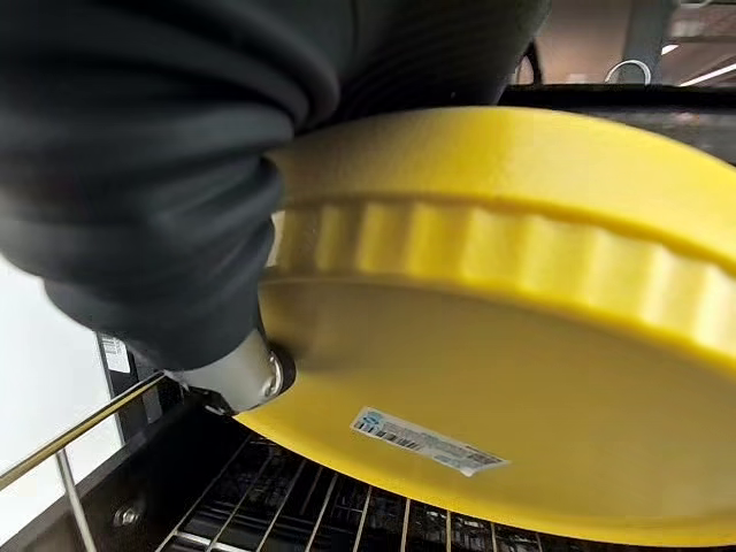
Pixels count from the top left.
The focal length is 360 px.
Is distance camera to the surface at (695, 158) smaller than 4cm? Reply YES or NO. NO
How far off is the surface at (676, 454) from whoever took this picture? 12.5cm
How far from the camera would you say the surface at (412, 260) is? 7.0cm
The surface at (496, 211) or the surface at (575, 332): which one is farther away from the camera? the surface at (575, 332)
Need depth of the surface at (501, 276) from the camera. 6.6cm
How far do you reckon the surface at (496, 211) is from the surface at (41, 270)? 7.8cm
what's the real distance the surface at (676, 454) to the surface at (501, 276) 12.0cm
